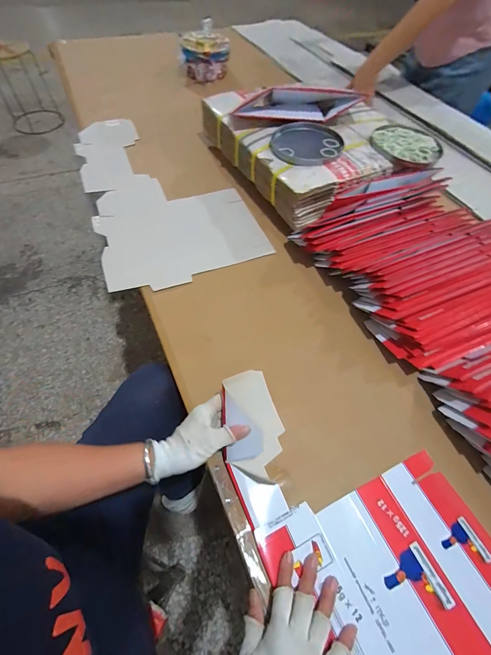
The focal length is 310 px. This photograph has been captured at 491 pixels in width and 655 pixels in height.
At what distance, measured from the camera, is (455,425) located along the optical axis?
1.593 ft

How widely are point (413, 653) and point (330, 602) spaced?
0.10m

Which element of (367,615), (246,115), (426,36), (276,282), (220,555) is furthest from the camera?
(426,36)

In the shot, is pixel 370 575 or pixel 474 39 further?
pixel 474 39

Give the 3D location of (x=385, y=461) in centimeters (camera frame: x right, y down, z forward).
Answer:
(21.3, 20.4, 47.0)

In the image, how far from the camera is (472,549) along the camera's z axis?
414 mm

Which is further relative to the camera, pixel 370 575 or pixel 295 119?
pixel 295 119

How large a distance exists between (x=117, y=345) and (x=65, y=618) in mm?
1233

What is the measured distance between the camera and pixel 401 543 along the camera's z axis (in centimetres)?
41.3

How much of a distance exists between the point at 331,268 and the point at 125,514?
587 mm

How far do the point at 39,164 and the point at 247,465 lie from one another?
8.486 ft

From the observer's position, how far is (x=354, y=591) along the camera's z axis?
15.09 inches

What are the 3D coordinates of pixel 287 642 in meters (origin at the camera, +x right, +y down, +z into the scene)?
(0.046, 0.342, 0.334)

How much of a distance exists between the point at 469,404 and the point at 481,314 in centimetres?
17.8

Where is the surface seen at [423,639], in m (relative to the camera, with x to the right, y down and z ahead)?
(0.210, 0.368, 0.362)

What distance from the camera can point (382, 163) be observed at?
0.70 m

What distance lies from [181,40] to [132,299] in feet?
3.52

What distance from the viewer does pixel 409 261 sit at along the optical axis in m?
0.58

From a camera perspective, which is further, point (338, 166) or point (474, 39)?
point (474, 39)

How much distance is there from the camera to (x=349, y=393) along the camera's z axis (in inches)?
20.77

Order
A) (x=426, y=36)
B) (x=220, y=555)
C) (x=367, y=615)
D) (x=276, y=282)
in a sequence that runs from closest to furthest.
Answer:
(x=367, y=615) → (x=276, y=282) → (x=220, y=555) → (x=426, y=36)

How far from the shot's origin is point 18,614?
0.659ft

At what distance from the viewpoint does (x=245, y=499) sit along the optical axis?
427 mm
